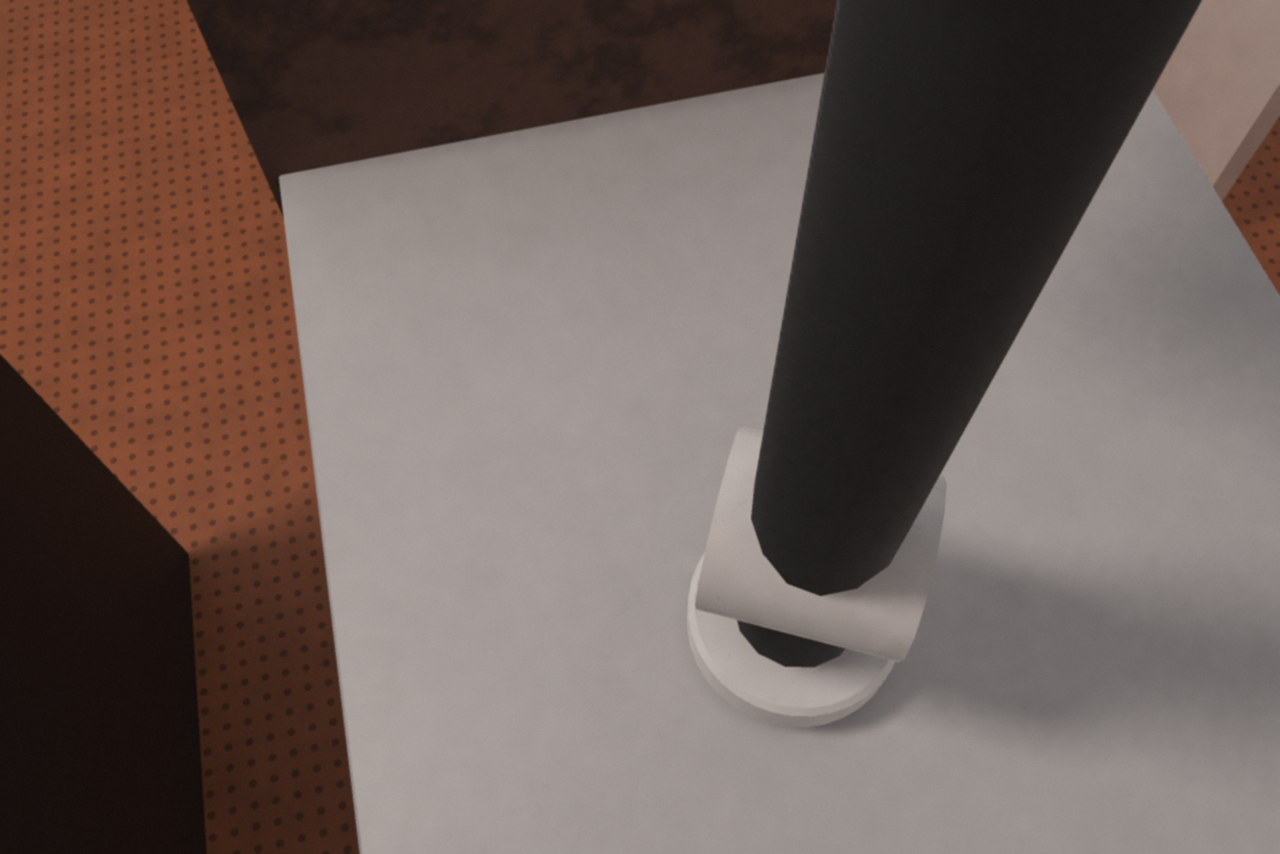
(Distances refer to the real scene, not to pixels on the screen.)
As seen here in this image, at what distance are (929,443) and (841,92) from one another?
0.16 metres

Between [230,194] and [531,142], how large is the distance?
1.00m

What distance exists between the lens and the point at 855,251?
0.32m

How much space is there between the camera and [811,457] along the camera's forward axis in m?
0.44

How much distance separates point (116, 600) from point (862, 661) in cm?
85.6

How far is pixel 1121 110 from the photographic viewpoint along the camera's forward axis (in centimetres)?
25.5

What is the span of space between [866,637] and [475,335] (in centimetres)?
39.3

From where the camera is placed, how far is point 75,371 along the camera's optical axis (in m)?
1.62

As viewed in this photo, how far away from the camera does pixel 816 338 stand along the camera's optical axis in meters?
0.37

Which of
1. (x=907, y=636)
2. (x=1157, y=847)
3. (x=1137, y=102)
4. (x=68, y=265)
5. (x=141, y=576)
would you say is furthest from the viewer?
(x=68, y=265)

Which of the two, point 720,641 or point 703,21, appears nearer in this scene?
point 720,641

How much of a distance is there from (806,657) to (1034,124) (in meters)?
0.47

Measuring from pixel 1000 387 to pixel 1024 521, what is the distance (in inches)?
4.09

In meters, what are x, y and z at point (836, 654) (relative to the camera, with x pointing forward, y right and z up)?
(0.684, 0.117, -0.135)

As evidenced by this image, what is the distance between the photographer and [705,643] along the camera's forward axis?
696 millimetres

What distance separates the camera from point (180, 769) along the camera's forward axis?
1.28 metres

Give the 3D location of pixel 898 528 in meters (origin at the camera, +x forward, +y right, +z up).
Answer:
(0.500, 0.113, -0.044)

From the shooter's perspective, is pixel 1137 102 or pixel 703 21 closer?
pixel 1137 102

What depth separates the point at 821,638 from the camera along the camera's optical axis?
597mm

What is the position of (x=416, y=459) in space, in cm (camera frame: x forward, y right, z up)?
(79.6, -15.5, -2.3)

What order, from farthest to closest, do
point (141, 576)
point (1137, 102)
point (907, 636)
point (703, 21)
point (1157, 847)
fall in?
point (141, 576) > point (703, 21) > point (1157, 847) > point (907, 636) > point (1137, 102)

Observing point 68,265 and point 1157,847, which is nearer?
point 1157,847

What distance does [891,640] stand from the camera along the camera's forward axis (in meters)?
0.58
